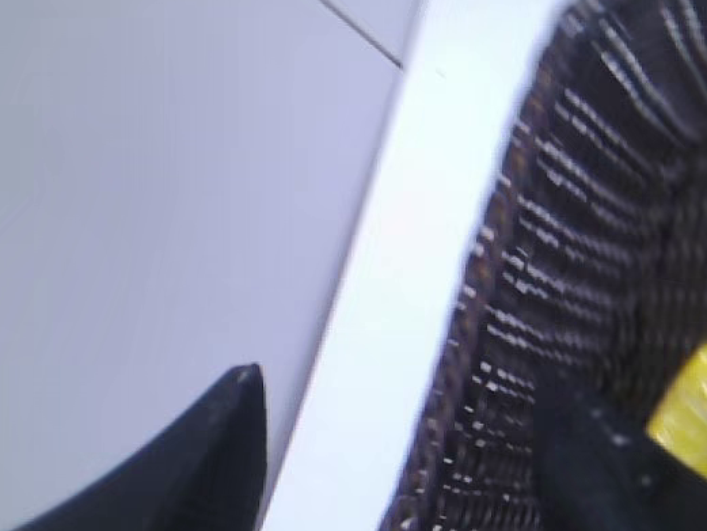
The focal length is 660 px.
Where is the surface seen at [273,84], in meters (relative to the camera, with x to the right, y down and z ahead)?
(-0.060, -0.135, 0.498)

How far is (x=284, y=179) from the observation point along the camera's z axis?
1.704ft

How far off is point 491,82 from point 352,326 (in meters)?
0.201

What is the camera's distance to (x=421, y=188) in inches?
18.30

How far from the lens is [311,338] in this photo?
0.527 meters

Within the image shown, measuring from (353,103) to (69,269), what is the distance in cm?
25.1

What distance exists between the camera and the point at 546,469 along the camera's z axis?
10.6cm

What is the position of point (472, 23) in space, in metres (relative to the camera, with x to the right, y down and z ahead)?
(0.093, -0.187, 0.507)

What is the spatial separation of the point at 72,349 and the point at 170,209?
0.364 feet

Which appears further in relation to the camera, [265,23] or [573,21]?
[265,23]

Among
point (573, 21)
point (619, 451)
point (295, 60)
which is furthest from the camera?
point (295, 60)

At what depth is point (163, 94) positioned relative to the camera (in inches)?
17.61

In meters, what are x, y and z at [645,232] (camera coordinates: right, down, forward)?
(0.147, -0.016, 0.331)

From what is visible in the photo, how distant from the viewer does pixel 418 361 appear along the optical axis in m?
0.405

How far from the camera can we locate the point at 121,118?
43.4 cm

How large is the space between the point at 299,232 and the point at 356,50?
156 mm

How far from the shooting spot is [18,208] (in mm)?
409

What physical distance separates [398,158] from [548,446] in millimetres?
401

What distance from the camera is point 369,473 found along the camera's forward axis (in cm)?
38.9

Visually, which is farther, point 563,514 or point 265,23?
point 265,23

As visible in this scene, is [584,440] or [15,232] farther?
[15,232]

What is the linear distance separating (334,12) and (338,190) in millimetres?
140

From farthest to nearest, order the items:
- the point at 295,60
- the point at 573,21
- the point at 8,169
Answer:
the point at 295,60 > the point at 8,169 > the point at 573,21
